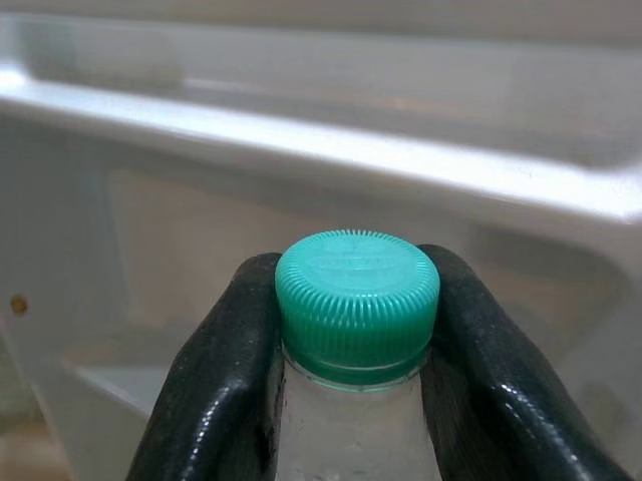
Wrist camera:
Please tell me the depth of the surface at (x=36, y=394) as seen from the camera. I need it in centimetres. I'd estimate 30.7 cm.
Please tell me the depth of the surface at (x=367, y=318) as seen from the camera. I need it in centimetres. I'd estimate 6.5 cm.
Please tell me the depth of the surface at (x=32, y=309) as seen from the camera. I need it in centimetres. I'd estimate 27.8 cm.
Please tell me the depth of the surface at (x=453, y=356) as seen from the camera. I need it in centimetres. I'd estimate 6.5 cm.
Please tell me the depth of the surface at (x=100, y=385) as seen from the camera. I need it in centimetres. I'd estimate 29.9 cm.
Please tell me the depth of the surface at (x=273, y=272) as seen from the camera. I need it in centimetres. I'd estimate 8.1 cm.
